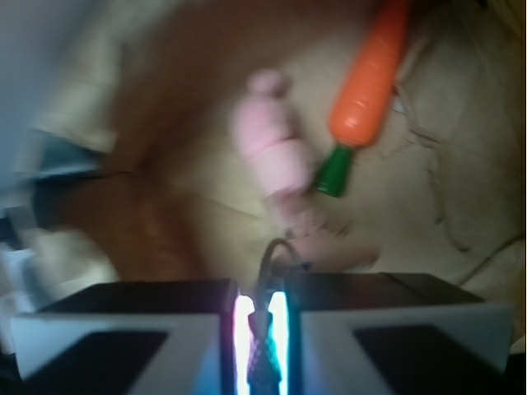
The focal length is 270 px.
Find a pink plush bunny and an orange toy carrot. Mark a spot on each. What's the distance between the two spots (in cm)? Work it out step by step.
Pink plush bunny: pixel (278, 160), depth ≈ 16.6 cm
Orange toy carrot: pixel (363, 100), depth ≈ 14.8 cm
Gap in the image plane ≈ 5.5 cm
Depth gap = 16.6 - 14.8 = 1.8 cm
Distance = √(gap in the image plane² + depth gap²) = √(5.5² + 1.8²) = 5.8 cm
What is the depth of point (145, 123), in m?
0.180
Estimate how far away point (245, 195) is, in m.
0.200
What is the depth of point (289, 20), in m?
0.154
